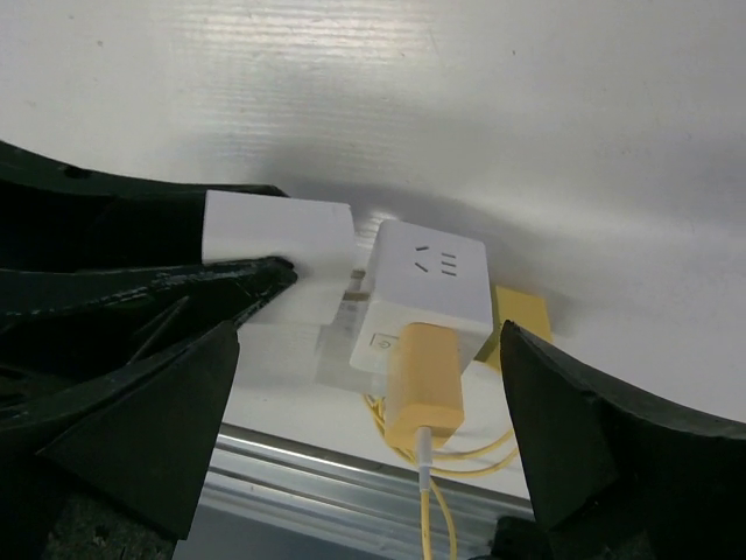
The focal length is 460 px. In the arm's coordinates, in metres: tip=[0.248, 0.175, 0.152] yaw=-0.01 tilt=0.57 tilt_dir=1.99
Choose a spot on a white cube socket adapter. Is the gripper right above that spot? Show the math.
White cube socket adapter: at (247, 226)
Spot straight below the gripper: (419, 255)
Gap right in the picture ≈ -0.049 m
Gap up in the picture ≈ 0.029 m
Picture right, in the arm's axes = (cos(yaw), sin(yaw)) = (cos(-0.01), sin(-0.01)) = (1.000, -0.010)
Picture up, in the arm's axes = (-sin(yaw), cos(yaw)) = (0.010, 1.000)
Move = gap right × picture right + gap up × picture up = -0.049 × (1.000, -0.010) + 0.029 × (0.010, 1.000) = (-0.049, 0.029) m
Target = tip + move = (0.248, 0.175) + (-0.049, 0.029) = (0.199, 0.204) m
Distance to move = √((-0.049)² + 0.029²) = 0.057 m
Lined up (within 0.02 m)? 0.057 ≥ 0.02, so no
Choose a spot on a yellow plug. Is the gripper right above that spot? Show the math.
Yellow plug: at (423, 391)
Spot straight below the gripper: (419, 255)
Gap right in the picture ≈ 0.013 m
Gap up in the picture ≈ -0.042 m
Picture right, in the arm's axes = (cos(yaw), sin(yaw)) = (cos(-0.01), sin(-0.01)) = (1.000, -0.010)
Picture up, in the arm's axes = (-sin(yaw), cos(yaw)) = (0.010, 1.000)
Move = gap right × picture right + gap up × picture up = 0.013 × (1.000, -0.010) + (-0.042) × (0.010, 1.000) = (0.013, -0.042) m
Target = tip + move = (0.248, 0.175) + (0.013, -0.042) = (0.261, 0.133) m
Distance to move = √(0.013² + (-0.042)²) = 0.044 m
Lined up (within 0.02 m)? 0.044 ≥ 0.02, so no
